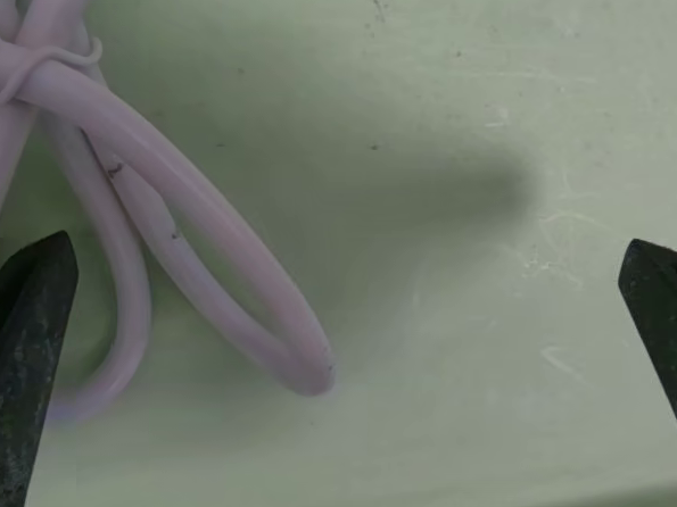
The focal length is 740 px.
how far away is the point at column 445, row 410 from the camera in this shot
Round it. Close to 16 cm.
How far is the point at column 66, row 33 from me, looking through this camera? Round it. Around 10 cm.
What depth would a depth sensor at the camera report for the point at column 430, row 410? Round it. Its depth is about 16 cm.
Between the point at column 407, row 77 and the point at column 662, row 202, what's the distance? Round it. Around 6 cm, point to point.
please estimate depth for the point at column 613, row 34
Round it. 14 cm.
